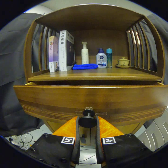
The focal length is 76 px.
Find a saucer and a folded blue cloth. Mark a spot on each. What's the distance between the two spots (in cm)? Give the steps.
Saucer: at (123, 66), depth ≈ 42.0 cm
Folded blue cloth: at (85, 66), depth ≈ 38.7 cm
Offset in the image plane ≈ 22.6 cm
Depth offset = 42.0 - 38.7 = 3.3 cm
Total distance = √(offset in the image plane² + depth offset²) = √(22.6² + 3.3²) = 22.8 cm
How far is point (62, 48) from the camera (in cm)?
31.4
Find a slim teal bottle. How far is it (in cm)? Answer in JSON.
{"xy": [109, 57], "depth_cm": 42.0}
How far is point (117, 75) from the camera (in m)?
0.22
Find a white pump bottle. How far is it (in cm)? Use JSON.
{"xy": [84, 54], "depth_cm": 41.2}
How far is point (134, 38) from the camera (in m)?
0.33
